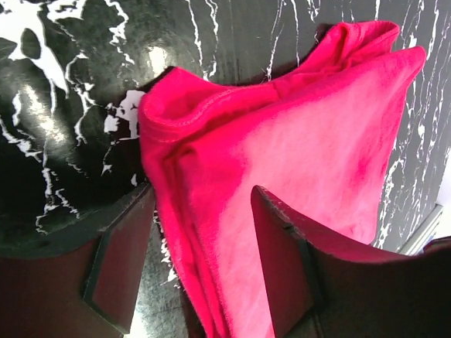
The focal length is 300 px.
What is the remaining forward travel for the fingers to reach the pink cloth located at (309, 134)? 49 millimetres.
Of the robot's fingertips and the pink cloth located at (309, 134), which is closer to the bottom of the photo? The robot's fingertips.
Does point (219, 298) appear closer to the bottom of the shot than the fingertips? Yes.
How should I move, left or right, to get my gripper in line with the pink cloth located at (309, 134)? Right.
